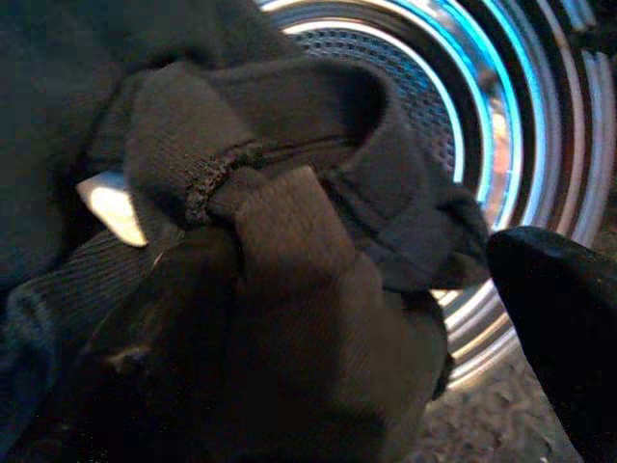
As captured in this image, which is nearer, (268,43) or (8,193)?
(8,193)

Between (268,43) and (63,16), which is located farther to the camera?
(268,43)

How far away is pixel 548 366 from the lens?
7.6cm

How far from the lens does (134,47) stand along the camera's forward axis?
9.8 centimetres

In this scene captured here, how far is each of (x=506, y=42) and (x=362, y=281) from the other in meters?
0.443

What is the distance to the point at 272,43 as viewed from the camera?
0.397ft

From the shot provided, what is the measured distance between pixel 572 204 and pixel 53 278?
50.4cm

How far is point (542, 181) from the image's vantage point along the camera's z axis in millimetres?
456

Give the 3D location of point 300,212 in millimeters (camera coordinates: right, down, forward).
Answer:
(-2, -3, 90)

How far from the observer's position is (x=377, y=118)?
4.11 inches

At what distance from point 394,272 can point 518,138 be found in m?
0.428

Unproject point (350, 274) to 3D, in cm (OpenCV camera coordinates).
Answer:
(1.0, 1.1, 8.9)

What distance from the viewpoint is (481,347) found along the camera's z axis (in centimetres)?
39.5

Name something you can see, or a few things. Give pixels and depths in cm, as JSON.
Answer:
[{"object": "dark garment", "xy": [290, 192], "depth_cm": 9.0}]

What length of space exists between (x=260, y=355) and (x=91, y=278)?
4.7cm

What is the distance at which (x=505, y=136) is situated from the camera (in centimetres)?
46.2

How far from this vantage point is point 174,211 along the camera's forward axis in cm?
8.7

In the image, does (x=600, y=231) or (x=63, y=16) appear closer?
(x=63, y=16)
